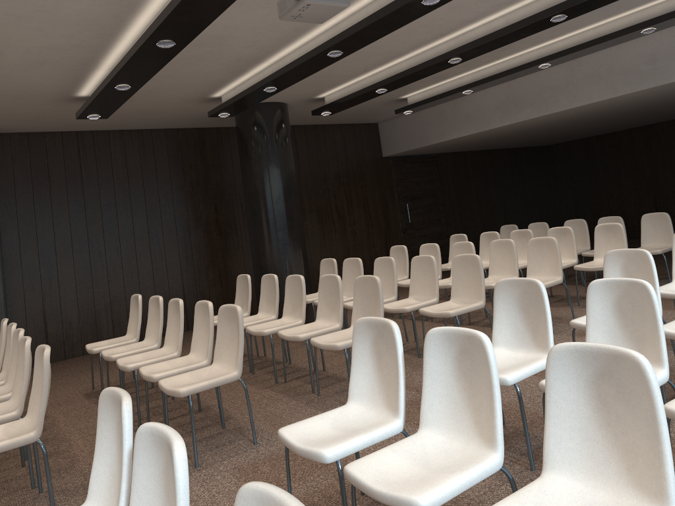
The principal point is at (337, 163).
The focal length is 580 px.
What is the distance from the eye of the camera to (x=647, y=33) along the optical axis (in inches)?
248

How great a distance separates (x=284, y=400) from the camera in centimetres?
470

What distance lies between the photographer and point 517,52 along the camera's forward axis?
7.30m

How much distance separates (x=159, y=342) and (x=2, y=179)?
13.1 feet

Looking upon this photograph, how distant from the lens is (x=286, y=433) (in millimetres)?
2638

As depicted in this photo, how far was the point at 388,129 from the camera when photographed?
11.3 meters

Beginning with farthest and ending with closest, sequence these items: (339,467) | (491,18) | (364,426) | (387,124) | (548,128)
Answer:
(387,124) > (548,128) > (491,18) > (364,426) > (339,467)

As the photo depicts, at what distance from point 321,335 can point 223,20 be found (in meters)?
2.72

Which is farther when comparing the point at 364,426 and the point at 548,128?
the point at 548,128

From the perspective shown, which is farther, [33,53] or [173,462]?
[33,53]

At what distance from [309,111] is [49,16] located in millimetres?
5328

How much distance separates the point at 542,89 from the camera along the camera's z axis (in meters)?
8.41

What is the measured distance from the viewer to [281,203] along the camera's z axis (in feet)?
26.5

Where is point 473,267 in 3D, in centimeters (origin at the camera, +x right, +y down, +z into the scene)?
(128, 97, 541)

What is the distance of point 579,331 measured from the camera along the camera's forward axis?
5.60 metres

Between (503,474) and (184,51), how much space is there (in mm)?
4315

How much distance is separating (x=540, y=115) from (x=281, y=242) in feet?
13.8

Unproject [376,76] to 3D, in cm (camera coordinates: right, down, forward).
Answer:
(49, -112, 737)

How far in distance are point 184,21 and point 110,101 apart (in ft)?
7.78

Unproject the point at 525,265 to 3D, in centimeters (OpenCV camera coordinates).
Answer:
(243, 131, 749)

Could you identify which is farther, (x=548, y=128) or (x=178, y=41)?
(x=548, y=128)

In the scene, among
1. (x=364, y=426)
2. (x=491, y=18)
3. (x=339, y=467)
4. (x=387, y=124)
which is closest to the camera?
(x=339, y=467)

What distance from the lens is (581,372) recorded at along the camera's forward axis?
191 centimetres
